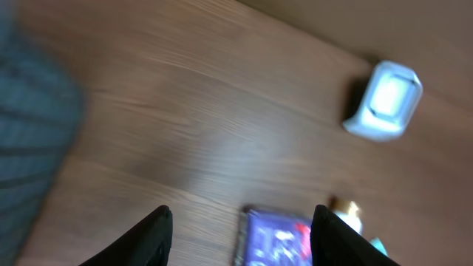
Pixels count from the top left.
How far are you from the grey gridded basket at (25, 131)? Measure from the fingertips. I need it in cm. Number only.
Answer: 25.7
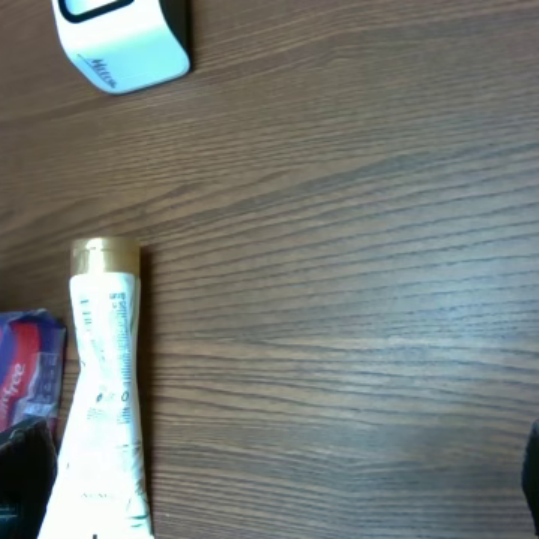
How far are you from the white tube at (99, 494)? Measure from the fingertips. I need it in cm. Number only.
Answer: 27.0
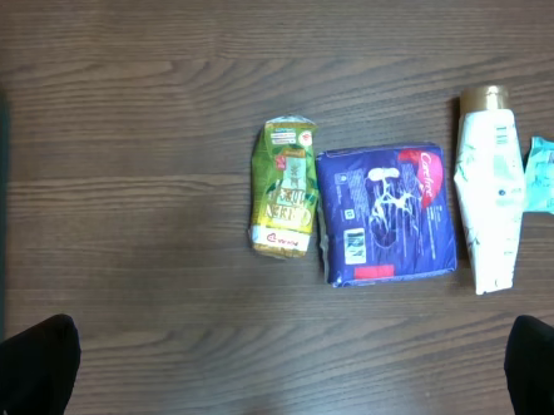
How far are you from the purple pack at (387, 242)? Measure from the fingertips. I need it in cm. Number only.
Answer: 29.7
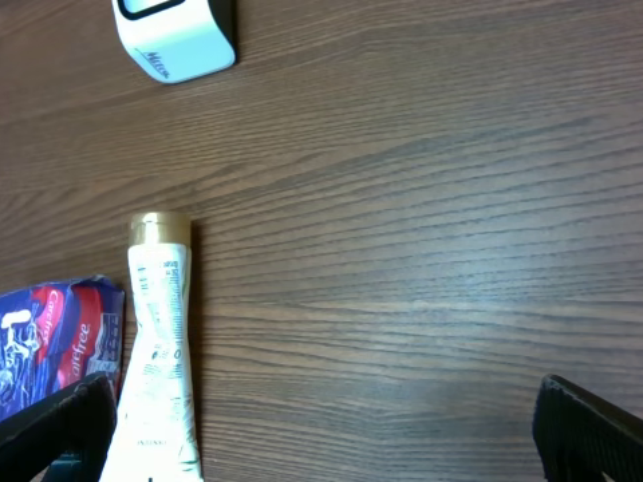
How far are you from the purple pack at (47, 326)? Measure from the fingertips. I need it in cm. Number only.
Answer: 31.6
